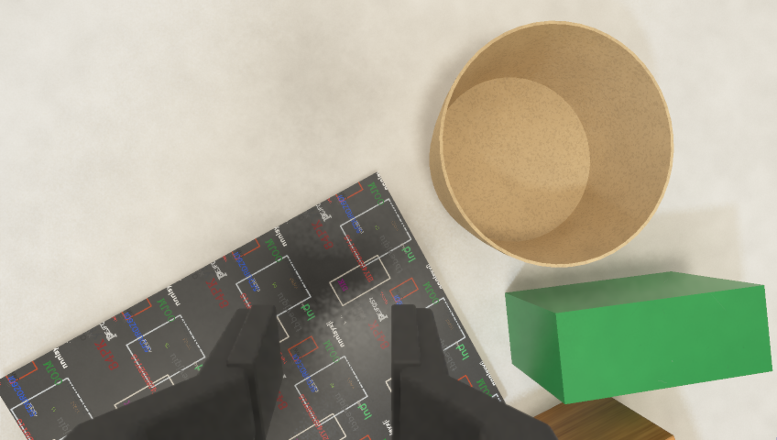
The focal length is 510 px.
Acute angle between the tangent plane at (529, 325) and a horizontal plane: 90 degrees
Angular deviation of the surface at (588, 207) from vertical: 9 degrees
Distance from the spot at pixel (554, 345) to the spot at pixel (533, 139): 13 centimetres
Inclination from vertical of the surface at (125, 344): 90 degrees
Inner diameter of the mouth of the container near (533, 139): 12 centimetres
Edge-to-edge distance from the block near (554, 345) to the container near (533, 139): 2 centimetres
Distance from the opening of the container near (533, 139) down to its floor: 7 centimetres
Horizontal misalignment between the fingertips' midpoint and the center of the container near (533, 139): 14 centimetres
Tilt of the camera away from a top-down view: 7 degrees
